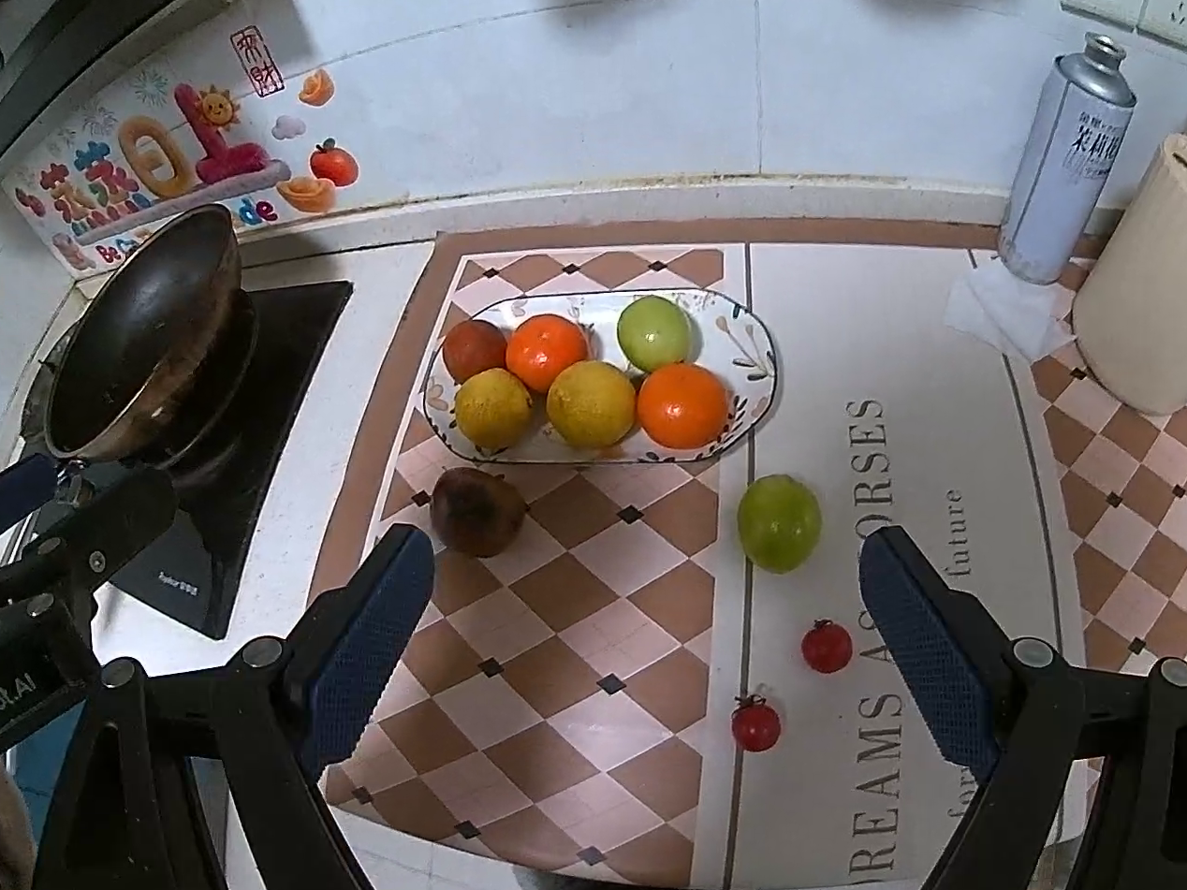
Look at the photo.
**Question:** Which direction, left or right, would the dark brown fruit at [478, 510] need to go to end up on the other side of the crumpled tissue as seen by the camera?
**Answer:** right

**Question:** Pick the item nearer the photo's right edge: the crumpled tissue or the dark brown fruit at [478, 510]?
**Answer:** the crumpled tissue

**Question:** Of two statements, 'the green fruit at [780, 520] is left of the centre' and 'the green fruit at [780, 520] is right of the centre', which is true, the second or the first?
**Answer:** the second

**Question:** From the viewpoint of someone looking out from the camera, is the green fruit at [780, 520] on their left or right?
**Answer:** right

